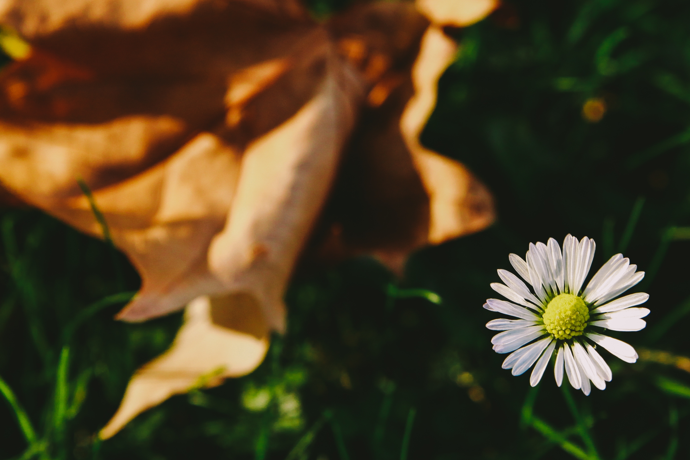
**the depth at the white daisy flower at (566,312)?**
Approximately 13 centimeters

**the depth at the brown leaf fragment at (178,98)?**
Approximately 16 centimeters

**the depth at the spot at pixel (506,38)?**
Approximately 19 centimeters

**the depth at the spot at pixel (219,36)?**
Approximately 16 centimeters

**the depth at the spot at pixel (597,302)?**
Approximately 13 centimeters

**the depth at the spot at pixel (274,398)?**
Approximately 16 centimeters

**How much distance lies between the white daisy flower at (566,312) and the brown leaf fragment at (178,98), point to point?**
Approximately 6 centimeters

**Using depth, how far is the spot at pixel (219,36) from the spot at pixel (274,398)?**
Approximately 5 centimeters

